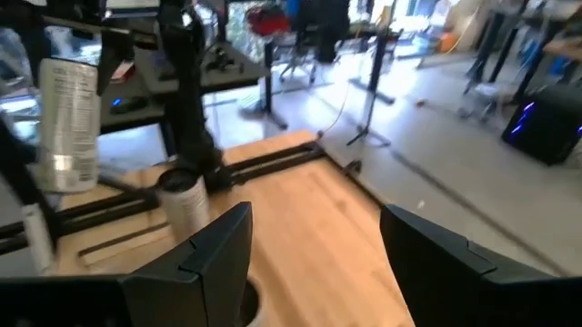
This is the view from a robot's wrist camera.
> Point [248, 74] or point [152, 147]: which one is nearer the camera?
point [248, 74]
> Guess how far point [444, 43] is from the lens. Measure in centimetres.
about 528 cm
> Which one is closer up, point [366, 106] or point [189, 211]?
point [189, 211]
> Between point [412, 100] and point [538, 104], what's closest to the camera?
point [538, 104]
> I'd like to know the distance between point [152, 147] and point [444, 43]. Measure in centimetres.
about 521 cm
